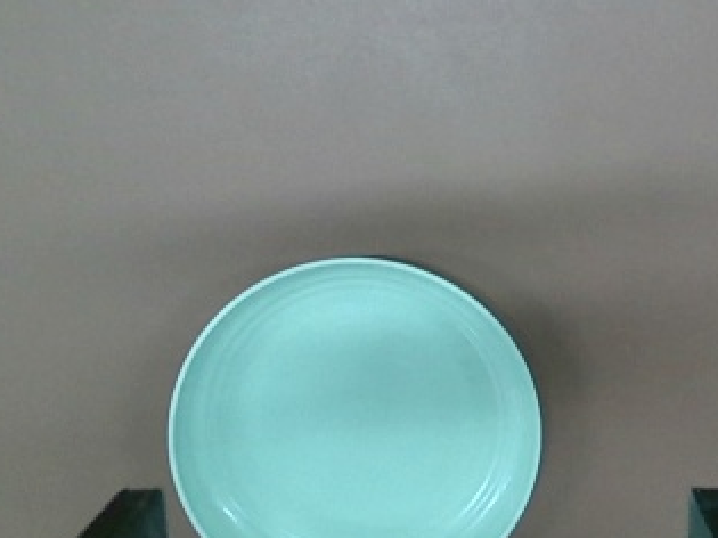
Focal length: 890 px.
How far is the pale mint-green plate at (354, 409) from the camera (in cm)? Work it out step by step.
Real size ≈ 19.7 cm
Edges: (169, 435), (539, 435)
Size in the image = 539 - 169 = 370 px
Depth = focal length · real size / size in the image = 890 · 19.7 / 370 = 47.4 cm
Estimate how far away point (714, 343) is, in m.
0.500
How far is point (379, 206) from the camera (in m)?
0.485
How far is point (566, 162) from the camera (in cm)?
48.7
